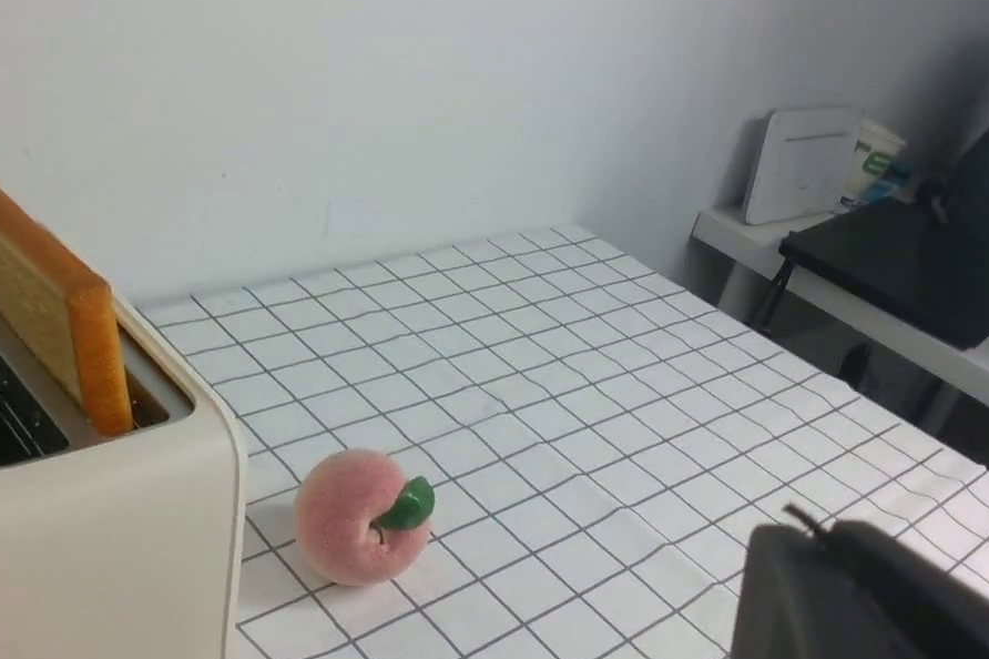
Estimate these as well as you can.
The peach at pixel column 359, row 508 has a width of 0.076 metres.
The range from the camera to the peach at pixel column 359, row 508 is 0.542 metres.
